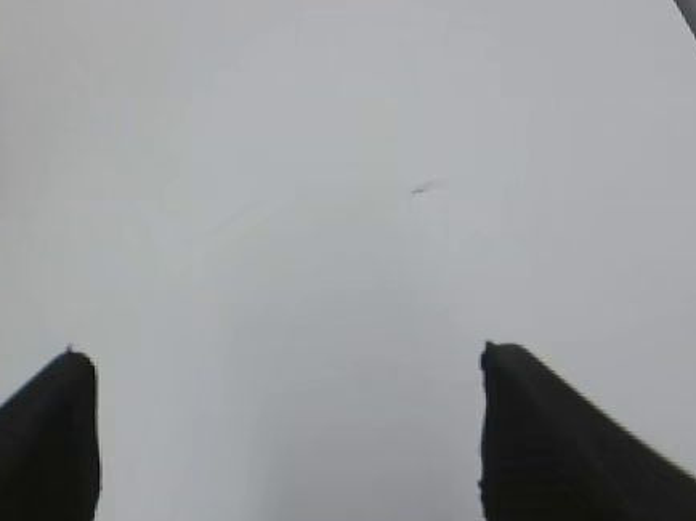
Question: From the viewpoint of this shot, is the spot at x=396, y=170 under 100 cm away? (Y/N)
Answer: Y.

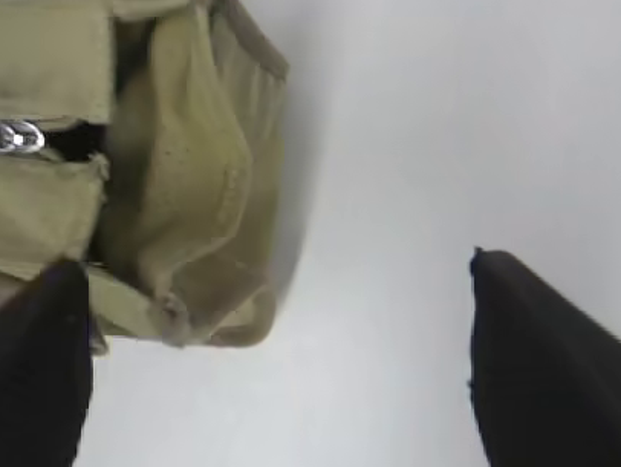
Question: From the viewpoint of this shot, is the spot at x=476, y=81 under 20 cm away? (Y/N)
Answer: N.

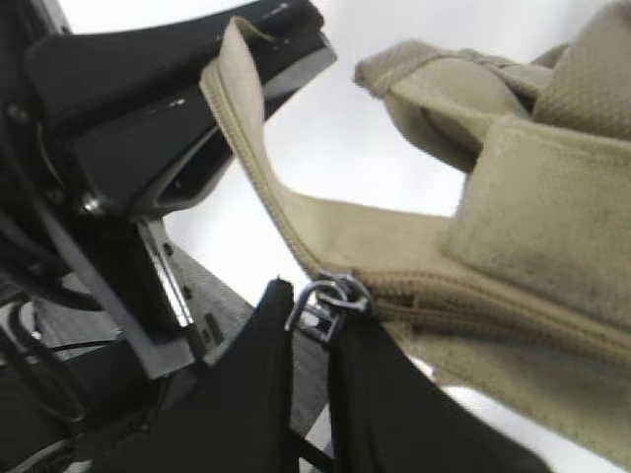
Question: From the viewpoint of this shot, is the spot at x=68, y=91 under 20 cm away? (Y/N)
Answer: Y.

